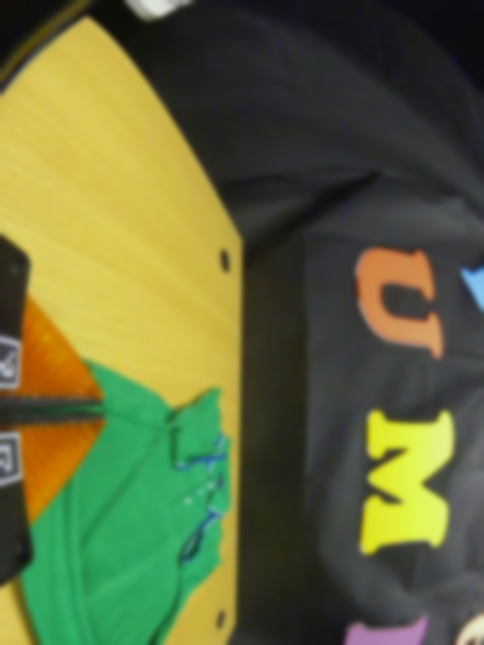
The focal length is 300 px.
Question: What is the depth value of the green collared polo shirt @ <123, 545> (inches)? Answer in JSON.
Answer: {"value_in": 8}

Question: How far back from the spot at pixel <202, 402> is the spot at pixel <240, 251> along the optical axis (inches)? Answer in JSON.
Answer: {"value_in": 12}

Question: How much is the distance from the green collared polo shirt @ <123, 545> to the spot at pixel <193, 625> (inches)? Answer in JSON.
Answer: {"value_in": 11}

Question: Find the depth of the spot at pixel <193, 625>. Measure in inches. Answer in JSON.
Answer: {"value_in": 11}

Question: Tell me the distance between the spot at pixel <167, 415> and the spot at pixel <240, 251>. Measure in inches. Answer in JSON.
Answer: {"value_in": 20}

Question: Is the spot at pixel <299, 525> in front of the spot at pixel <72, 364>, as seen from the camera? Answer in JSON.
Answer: {"value": false}

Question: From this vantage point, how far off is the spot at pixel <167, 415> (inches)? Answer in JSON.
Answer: {"value_in": 13}

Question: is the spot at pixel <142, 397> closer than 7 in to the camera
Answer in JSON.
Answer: {"value": false}

